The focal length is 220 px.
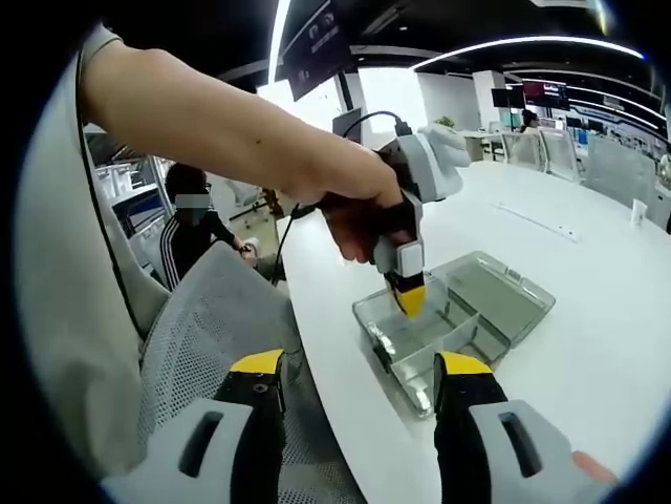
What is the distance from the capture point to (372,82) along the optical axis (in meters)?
3.447

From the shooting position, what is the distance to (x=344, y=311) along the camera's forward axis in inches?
13.14

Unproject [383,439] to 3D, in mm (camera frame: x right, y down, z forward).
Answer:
(31, 180, 159)

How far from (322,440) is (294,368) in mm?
113

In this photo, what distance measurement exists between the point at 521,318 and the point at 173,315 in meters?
0.401

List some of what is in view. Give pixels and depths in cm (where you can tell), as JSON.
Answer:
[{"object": "white table", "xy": [587, 347]}, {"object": "grey mesh chair", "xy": [199, 326]}, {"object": "box", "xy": [493, 289], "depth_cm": 26.7}, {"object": "person", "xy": [194, 226]}]

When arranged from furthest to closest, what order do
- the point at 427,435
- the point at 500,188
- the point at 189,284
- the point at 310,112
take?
the point at 310,112 → the point at 500,188 → the point at 189,284 → the point at 427,435

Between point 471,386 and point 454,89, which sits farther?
point 454,89

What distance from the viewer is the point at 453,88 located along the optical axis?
3.638 m

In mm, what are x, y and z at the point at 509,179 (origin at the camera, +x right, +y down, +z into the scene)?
(653, -316, 709)

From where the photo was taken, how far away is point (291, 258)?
521 mm

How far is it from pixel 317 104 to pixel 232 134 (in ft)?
14.067

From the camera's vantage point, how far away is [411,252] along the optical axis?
0.196 m

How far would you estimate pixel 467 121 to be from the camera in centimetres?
408.4

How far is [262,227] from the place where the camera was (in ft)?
10.184

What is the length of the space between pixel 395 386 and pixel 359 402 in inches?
1.72

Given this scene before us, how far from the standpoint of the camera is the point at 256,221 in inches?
134.18

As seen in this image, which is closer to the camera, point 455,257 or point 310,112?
point 455,257
